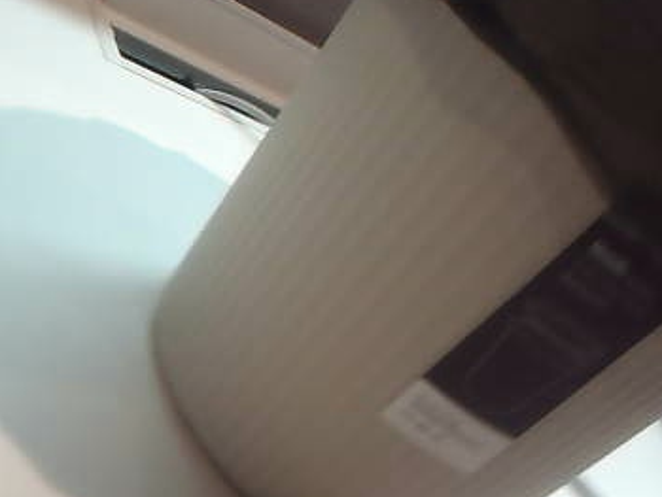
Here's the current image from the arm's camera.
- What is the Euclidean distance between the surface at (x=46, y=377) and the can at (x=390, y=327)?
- about 131 mm
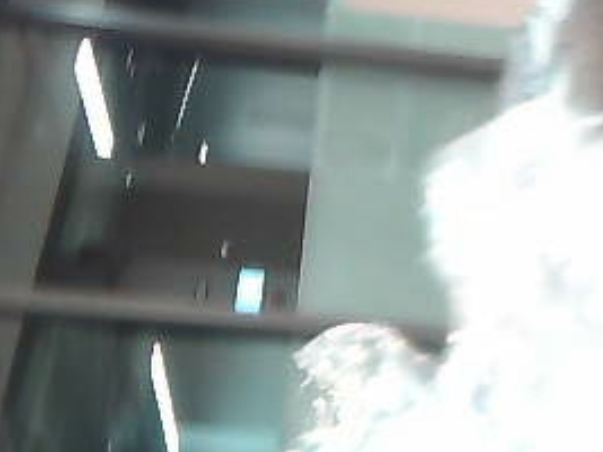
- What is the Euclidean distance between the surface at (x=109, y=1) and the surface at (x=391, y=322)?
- about 1650 mm
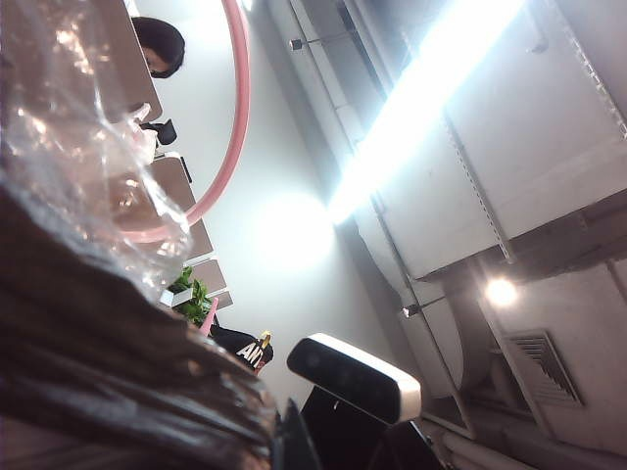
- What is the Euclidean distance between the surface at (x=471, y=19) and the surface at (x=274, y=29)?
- about 3902 mm
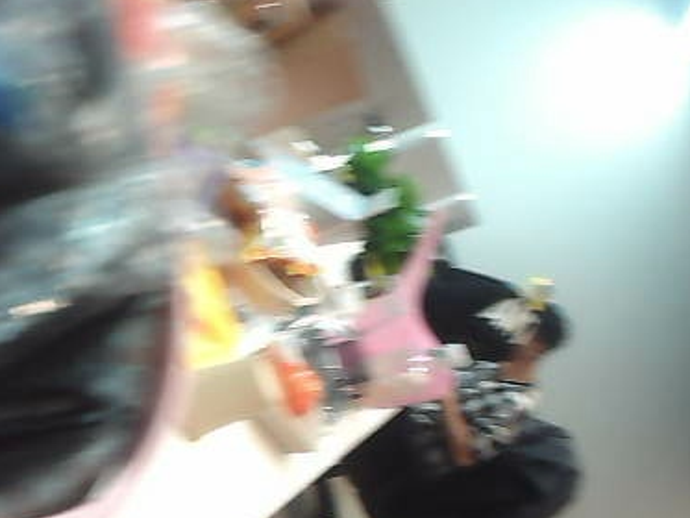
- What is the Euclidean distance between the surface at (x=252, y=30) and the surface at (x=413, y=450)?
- about 2393 mm
